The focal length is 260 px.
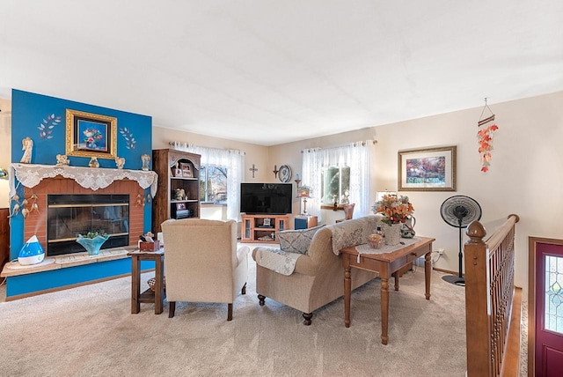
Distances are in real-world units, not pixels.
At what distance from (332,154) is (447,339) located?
3664 mm

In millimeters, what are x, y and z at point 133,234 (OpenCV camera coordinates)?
(-2322, 724, 4066)

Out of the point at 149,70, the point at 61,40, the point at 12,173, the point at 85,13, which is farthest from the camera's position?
the point at 12,173

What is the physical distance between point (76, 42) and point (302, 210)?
465cm

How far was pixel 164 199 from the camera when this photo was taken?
4.30 metres

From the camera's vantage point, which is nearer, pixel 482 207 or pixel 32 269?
pixel 32 269

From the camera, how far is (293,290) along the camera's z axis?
242 centimetres

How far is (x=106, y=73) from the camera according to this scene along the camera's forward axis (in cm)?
260

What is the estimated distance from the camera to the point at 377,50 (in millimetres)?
2125

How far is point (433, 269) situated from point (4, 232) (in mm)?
5967

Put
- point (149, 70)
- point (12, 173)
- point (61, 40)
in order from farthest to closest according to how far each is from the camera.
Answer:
point (12, 173)
point (149, 70)
point (61, 40)

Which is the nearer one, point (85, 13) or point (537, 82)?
point (85, 13)

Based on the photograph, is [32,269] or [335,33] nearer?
[335,33]

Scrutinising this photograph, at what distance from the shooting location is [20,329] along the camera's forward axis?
90.2 inches

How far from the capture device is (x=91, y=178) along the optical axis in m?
3.52

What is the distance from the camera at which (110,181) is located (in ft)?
12.1

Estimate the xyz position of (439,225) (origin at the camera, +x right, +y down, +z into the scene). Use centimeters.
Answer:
(238, 56, 391)

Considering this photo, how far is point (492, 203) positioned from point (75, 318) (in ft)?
16.4

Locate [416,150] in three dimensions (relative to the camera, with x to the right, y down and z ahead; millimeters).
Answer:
(2134, -605, 4102)

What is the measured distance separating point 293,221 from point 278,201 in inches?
24.9

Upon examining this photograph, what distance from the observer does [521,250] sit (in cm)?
322

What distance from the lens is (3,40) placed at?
2.03m

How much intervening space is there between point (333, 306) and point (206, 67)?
2713mm
